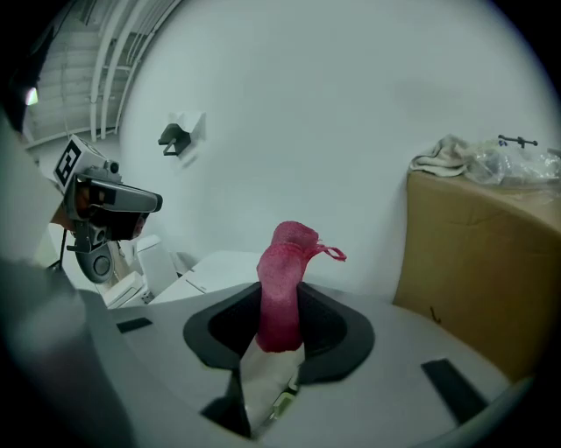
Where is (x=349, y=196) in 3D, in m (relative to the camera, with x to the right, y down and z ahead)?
(0.185, -0.070, 0.327)

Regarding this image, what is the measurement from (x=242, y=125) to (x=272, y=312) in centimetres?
49.2

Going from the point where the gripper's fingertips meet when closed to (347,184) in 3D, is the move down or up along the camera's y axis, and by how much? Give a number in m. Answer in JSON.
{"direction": "up", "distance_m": 0.154}

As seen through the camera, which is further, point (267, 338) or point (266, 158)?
point (266, 158)

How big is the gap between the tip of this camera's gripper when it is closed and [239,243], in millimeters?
481

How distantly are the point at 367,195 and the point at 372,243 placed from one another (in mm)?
144

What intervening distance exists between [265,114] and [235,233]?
0.452 metres

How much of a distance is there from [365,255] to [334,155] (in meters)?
0.309

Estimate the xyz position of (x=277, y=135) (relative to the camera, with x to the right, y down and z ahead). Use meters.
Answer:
(-0.008, -0.253, 0.341)

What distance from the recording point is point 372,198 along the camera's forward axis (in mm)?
300

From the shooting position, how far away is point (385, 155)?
250mm

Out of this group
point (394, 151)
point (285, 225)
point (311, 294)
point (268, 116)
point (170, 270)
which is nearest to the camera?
point (311, 294)

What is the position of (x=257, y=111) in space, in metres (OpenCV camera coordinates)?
(-0.071, -0.343, 0.333)

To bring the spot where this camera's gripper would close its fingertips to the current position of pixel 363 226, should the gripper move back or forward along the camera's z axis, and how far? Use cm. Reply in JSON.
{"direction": "forward", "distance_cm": 23.0}

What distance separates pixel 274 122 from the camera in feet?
1.082

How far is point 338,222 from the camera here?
36.5 cm

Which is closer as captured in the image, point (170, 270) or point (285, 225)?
point (285, 225)

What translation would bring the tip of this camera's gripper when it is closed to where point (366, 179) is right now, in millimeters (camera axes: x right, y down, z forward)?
(226, -162, 185)

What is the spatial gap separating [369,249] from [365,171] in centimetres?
22.5

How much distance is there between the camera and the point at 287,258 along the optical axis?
0.326ft

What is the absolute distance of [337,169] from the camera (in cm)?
31.4

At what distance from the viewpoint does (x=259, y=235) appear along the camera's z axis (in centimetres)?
49.8

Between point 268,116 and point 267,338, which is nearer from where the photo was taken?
point 267,338

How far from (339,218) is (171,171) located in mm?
890

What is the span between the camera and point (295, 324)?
8.4 cm

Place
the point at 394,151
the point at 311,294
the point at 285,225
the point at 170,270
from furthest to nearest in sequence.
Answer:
the point at 170,270
the point at 394,151
the point at 285,225
the point at 311,294

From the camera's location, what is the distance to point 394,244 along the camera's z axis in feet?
1.014
